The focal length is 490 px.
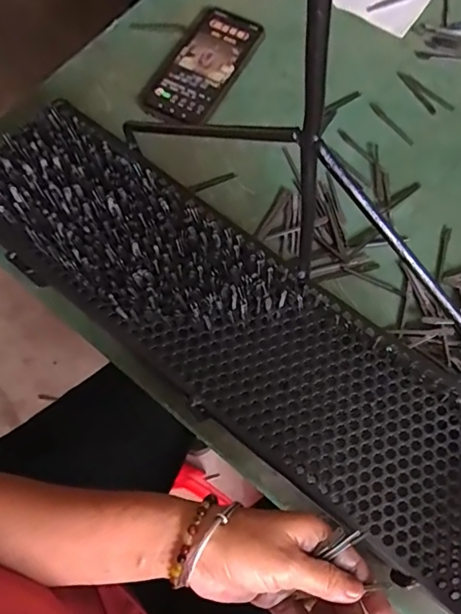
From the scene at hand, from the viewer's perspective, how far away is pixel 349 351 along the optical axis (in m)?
0.39

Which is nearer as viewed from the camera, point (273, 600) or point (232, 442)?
point (273, 600)

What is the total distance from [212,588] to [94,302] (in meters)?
0.25

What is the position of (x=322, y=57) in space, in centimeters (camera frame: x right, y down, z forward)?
(4.4, -11.2, 23.8)

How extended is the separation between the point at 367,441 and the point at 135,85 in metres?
0.48

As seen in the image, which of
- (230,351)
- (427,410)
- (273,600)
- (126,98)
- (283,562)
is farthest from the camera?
(126,98)

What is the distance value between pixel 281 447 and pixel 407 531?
113mm

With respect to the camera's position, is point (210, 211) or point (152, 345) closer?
point (152, 345)

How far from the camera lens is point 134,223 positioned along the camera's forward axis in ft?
1.45

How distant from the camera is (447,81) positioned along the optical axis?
0.57m

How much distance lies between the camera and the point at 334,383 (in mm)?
376

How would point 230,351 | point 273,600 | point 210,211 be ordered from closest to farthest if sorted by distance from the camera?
point 273,600 → point 230,351 → point 210,211

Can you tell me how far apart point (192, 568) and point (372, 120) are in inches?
19.57

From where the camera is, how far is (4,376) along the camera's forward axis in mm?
1177

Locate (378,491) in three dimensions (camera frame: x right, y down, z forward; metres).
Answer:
(0.111, 0.139, 0.338)

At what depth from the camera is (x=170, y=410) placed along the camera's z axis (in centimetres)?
45.6

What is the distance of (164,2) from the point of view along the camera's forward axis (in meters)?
0.67

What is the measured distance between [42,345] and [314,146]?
1041 mm

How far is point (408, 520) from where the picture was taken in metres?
0.33

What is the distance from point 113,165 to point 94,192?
0.03m

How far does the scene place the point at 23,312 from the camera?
4.107 feet

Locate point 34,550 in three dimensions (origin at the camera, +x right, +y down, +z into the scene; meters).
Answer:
(-0.120, 0.151, 0.298)
